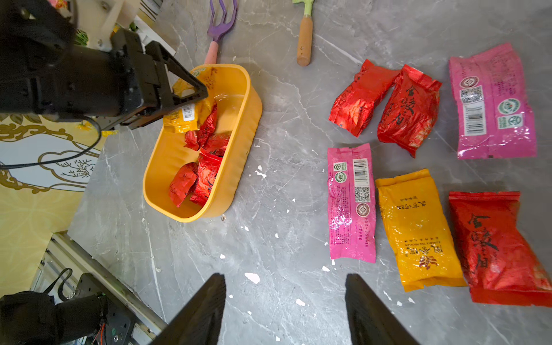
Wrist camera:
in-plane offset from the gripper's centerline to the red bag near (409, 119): Right by 14.8 centimetres and up by 4.0 centimetres
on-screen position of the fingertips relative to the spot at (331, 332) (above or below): Above
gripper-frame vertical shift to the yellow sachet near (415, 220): Down by 4.3 centimetres
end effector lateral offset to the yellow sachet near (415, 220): Right by 13.7 centimetres
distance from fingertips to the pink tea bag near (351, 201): 15.7 centimetres
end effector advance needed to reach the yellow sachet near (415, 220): 9.8 centimetres
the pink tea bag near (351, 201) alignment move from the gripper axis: Right by 8.1 centimetres and down by 4.2 centimetres
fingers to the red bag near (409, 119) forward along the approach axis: 17.0 centimetres
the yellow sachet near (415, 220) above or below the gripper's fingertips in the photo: Above
